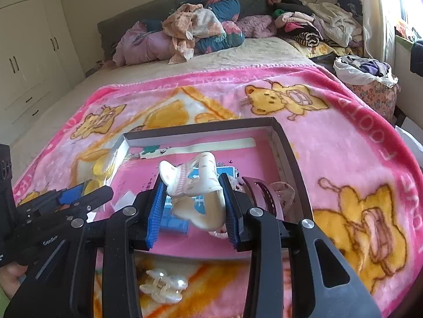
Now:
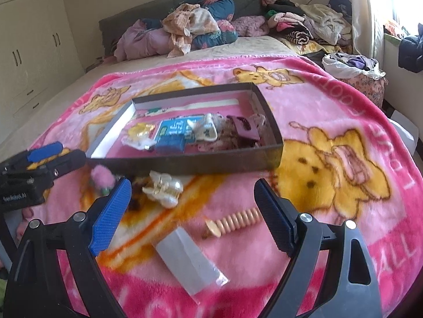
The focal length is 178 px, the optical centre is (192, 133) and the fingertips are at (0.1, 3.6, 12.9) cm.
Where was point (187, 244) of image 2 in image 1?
out of view
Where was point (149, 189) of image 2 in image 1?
[148, 287]
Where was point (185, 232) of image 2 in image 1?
out of view
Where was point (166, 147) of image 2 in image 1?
[165, 229]
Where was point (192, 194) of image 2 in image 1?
[198, 288]
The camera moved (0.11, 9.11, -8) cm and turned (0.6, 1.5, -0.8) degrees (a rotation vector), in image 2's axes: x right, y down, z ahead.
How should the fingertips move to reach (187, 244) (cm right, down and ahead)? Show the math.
Match in image 1: out of view, so can't triangulate
Depth by eye ~ 15.0 cm
Right of the camera ~ -0.6 cm
Down from the camera ~ 10.9 cm
Offset = (right, down, depth) - fingertips = (-0.6, 10.9, 15.0) - (0.1, 3.6, 12.9) = (-0.7, 7.3, 2.1) cm
If I closed now, would that point be between the fingertips? no
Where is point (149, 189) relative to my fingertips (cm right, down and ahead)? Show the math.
Match in image 1: (148, 287)
Lens distortion: too large to triangulate
Depth by eye ~ 20.3 cm
Right of the camera ~ -5.2 cm
Down from the camera ~ 6.7 cm
Offset = (right, down, depth) - fingertips = (-5.2, 6.7, 20.3) - (0.1, 3.6, 12.9) = (-5.3, 3.1, 7.4) cm
If I closed now, would that point be between the fingertips? no
